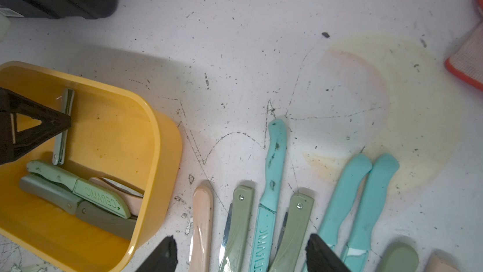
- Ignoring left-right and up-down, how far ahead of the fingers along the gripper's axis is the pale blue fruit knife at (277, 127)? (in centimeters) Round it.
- 12 cm
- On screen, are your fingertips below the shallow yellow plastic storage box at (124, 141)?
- yes
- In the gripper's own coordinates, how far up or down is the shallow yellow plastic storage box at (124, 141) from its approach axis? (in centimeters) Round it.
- down 3 cm
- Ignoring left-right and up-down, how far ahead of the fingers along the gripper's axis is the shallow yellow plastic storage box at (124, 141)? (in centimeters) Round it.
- 16 cm
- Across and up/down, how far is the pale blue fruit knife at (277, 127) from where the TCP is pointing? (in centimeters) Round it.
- right 4 cm; up 1 cm
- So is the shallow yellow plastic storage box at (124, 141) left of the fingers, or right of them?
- left
